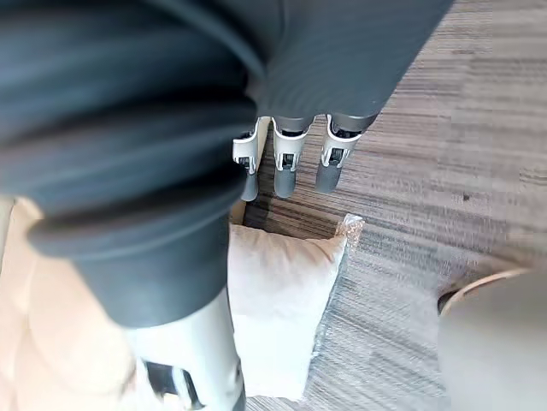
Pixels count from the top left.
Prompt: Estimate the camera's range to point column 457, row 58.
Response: 0.494 m

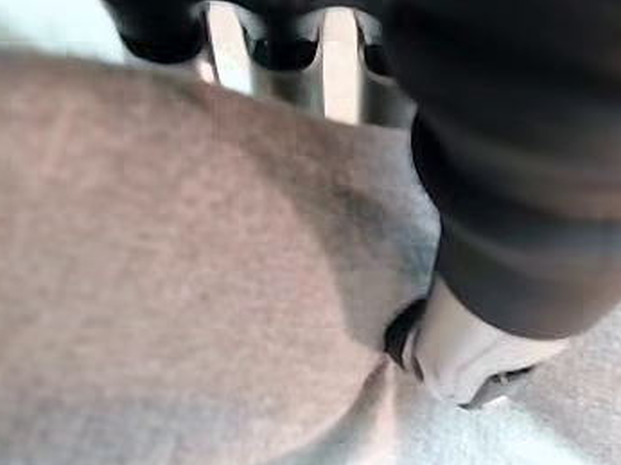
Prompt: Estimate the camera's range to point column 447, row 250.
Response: 0.076 m

